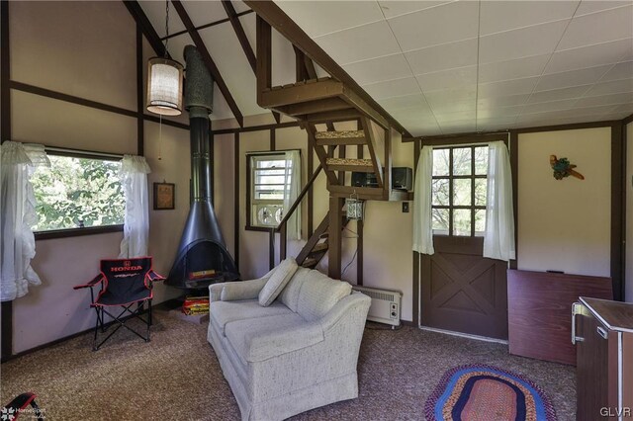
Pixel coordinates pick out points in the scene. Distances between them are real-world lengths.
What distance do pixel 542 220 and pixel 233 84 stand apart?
13.5 feet

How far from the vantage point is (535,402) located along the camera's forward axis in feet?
7.54

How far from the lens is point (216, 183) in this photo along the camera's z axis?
4.89 meters

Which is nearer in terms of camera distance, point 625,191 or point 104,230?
point 625,191

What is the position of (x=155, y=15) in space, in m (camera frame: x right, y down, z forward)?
(-2.00, -2.43, 3.88)

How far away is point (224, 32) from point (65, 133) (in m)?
2.08

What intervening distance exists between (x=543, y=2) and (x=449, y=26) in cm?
34

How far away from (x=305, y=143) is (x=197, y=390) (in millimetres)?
3042

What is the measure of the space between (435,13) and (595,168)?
283 cm

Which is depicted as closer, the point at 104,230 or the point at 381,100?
the point at 381,100

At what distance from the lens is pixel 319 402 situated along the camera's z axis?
7.17ft

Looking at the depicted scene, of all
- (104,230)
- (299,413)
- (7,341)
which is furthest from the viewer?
(104,230)

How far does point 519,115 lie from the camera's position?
2.77 metres

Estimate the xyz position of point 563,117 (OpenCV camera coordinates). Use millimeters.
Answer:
(2241, -849, 2834)

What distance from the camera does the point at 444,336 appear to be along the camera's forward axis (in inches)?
138

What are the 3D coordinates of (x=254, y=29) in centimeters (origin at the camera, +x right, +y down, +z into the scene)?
(-69, -204, 350)

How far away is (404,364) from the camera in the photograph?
2867mm

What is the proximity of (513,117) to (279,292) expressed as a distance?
2710 mm

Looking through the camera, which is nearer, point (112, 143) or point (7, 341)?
point (7, 341)

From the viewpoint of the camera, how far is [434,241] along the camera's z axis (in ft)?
11.9

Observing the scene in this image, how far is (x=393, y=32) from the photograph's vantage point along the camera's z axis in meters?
1.47

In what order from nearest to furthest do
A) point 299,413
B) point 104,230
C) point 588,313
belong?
point 588,313 → point 299,413 → point 104,230

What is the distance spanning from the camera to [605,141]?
2982 mm
